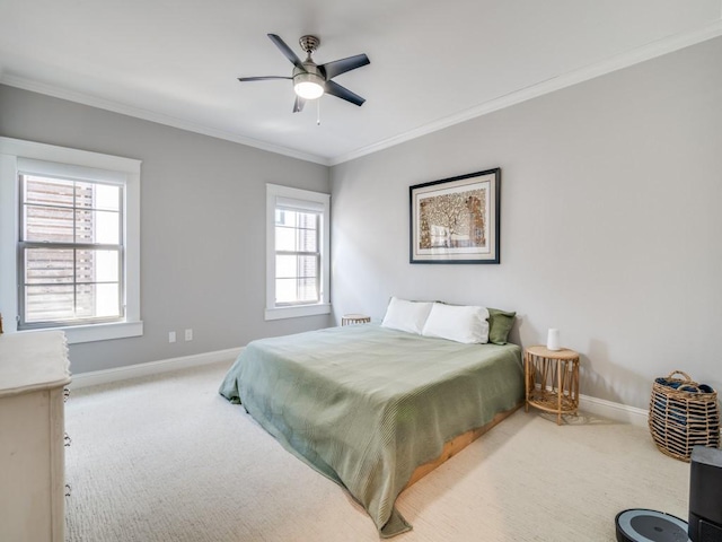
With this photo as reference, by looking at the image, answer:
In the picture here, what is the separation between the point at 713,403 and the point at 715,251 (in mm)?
967

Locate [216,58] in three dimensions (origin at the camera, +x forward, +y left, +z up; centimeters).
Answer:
(256, 109, 161)

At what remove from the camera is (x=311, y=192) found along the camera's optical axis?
4906mm

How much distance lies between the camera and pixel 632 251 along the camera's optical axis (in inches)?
100

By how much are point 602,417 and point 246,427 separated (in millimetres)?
2758

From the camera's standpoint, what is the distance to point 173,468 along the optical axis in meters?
2.02

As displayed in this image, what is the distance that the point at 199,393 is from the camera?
3131 millimetres

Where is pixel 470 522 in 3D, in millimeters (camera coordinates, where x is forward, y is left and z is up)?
(1596, -518, -1182)

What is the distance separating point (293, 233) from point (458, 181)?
7.91 ft

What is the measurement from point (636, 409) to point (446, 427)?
1641 mm

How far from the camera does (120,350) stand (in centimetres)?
343

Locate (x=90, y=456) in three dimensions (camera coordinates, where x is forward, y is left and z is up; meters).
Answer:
(2.12, 1.69, -1.16)

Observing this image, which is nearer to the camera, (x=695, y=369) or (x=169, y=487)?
(x=169, y=487)

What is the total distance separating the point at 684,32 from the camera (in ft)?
7.42

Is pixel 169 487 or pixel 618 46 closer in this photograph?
pixel 169 487

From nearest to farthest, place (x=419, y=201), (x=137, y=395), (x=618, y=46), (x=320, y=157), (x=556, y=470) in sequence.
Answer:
1. (x=556, y=470)
2. (x=618, y=46)
3. (x=137, y=395)
4. (x=419, y=201)
5. (x=320, y=157)

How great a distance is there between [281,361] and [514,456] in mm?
1680

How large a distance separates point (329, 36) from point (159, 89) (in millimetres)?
1762

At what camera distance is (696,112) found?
2.29 meters

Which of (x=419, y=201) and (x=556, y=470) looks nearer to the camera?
(x=556, y=470)

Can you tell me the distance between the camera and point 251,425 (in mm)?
2543

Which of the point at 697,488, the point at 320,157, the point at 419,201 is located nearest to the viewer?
the point at 697,488

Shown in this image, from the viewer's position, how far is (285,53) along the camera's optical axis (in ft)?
6.97
